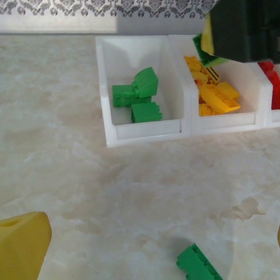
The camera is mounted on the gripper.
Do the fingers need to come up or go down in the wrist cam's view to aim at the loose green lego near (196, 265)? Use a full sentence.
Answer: In this camera frame, the fingers aim at the loose green lego near (196, 265) once they move down.
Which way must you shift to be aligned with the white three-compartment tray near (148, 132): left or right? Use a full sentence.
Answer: For alignment with the white three-compartment tray near (148, 132), the direction of travel is left.
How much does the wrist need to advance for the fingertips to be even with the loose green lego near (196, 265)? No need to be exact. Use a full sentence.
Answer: The gripper's remaining advance to be level with the loose green lego near (196, 265) is 9 cm.
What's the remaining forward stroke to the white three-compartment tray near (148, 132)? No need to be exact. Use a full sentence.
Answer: Projected onto the approach axis, the distance from the fingertips to the white three-compartment tray near (148, 132) comes to 22 cm.
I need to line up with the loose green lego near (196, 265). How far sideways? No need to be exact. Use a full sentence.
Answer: Measured sideways from the fingers, the position of the loose green lego near (196, 265) is 3 cm right.
